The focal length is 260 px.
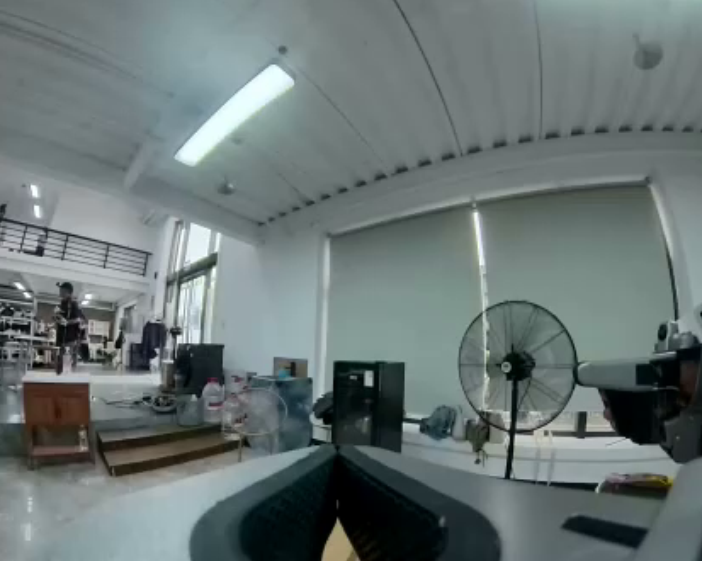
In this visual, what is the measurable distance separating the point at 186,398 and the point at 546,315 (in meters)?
3.463

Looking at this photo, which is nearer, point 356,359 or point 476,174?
point 476,174

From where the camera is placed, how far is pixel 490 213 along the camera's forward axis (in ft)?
8.119

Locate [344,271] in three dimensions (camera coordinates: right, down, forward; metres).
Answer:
(-0.085, -0.120, 3.244)

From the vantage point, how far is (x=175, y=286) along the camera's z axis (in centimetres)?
591.7

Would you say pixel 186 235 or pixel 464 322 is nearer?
pixel 464 322

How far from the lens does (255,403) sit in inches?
95.76

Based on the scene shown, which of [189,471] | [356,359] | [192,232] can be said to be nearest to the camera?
[189,471]

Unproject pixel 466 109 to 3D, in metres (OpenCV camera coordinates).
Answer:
(0.938, -1.404, 1.870)

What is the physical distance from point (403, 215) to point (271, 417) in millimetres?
2624

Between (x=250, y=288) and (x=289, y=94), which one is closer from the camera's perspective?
(x=289, y=94)

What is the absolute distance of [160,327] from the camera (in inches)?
227.22

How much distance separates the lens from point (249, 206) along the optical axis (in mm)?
3364

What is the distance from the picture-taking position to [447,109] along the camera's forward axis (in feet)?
6.213

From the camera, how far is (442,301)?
2524 mm

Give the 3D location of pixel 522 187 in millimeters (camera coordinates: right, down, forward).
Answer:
(1628, -920, 2217)

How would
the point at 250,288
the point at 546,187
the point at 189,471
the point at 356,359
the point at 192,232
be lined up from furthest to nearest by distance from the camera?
the point at 192,232 > the point at 250,288 > the point at 356,359 > the point at 546,187 > the point at 189,471

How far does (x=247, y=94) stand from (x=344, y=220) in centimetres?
196.6

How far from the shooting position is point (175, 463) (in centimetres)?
171.7

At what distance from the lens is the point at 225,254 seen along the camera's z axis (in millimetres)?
4529

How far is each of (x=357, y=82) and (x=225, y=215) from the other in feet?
8.259

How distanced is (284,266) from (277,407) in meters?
1.961

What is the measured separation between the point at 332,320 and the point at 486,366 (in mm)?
1933
